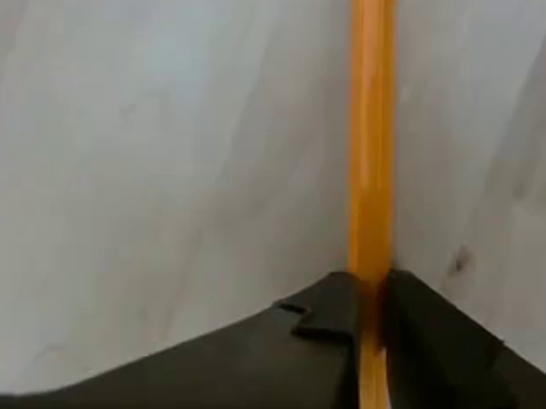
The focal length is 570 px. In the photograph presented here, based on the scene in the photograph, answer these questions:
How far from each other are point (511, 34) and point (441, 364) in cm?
5.9

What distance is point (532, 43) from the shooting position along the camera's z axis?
0.313ft

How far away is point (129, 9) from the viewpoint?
0.101 metres

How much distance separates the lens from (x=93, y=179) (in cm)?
10.6

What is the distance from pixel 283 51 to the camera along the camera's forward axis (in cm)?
10.0

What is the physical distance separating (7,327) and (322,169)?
0.067 metres

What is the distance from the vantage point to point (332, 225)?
0.336ft

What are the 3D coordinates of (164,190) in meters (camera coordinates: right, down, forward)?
(-0.020, -0.003, 0.105)

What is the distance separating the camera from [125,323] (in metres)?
0.108

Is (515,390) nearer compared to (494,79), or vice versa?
(515,390)

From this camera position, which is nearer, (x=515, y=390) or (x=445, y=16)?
(x=515, y=390)

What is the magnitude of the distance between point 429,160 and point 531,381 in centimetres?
4.5

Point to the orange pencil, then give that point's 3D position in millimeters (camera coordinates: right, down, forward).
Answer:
(374, 72), at (17, -22, 94)

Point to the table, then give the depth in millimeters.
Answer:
(43, 125), 105 millimeters

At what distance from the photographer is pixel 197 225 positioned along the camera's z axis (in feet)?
0.344

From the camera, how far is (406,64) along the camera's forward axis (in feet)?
0.321

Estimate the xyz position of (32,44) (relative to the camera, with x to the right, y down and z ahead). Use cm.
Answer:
(-4.3, -2.9, 10.4)

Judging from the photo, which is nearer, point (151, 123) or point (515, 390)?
point (515, 390)

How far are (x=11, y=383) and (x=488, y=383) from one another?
0.091m
